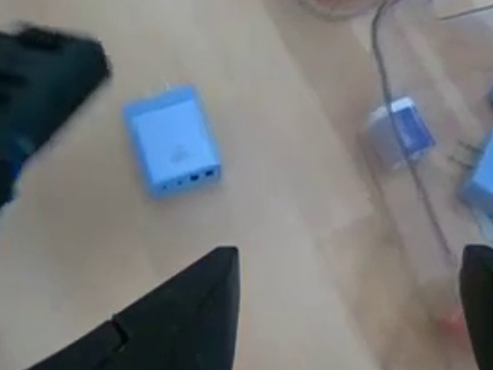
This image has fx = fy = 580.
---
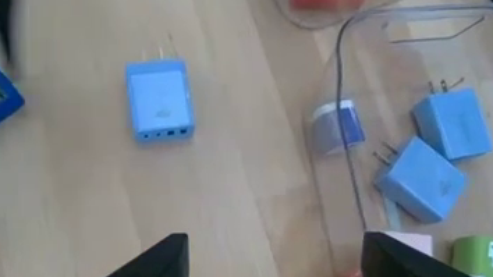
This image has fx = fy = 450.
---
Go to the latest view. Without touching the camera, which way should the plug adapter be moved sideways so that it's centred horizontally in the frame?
Right.
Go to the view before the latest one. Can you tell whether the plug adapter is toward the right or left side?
Left.
